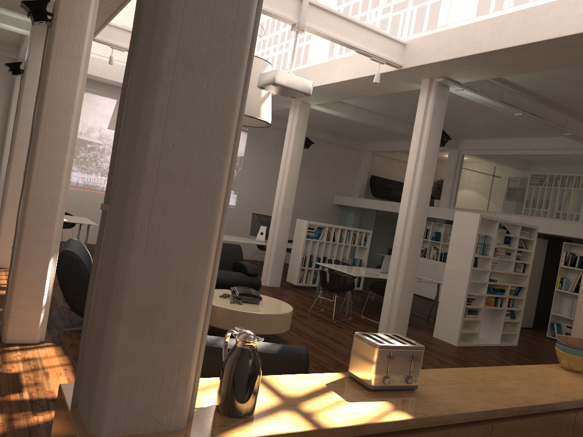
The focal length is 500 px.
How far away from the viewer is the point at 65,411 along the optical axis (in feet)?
7.33

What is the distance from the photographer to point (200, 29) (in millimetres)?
2039

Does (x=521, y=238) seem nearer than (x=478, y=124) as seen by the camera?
Yes

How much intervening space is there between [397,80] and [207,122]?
848cm

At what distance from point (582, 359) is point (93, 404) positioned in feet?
13.7

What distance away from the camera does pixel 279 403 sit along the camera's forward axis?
8.73 feet

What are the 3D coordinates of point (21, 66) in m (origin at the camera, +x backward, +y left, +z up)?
(-14.08, 7.53, 4.23)

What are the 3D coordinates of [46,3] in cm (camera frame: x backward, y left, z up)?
(-599, 291, 255)

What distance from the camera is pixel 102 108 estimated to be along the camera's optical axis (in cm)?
1563

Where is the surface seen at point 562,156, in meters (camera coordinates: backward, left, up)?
(-13.89, -7.45, 1.70)

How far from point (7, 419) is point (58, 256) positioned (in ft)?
9.01

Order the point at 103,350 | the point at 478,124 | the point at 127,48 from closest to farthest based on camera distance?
the point at 103,350
the point at 127,48
the point at 478,124

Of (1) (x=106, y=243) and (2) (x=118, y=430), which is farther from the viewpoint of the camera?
(1) (x=106, y=243)

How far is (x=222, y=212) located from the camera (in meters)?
2.25

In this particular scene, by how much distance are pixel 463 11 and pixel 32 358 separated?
9048 millimetres

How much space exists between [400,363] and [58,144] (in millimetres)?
4943

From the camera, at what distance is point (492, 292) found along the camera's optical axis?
1069 cm

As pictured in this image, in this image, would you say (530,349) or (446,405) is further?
(530,349)

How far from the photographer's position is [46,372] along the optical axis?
5.43 metres

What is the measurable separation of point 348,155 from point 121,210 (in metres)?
19.2

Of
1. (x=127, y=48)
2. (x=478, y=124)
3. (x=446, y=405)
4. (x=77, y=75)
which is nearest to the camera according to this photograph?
(x=446, y=405)

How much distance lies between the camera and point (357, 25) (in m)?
8.49

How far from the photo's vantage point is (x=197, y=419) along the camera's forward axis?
231 centimetres
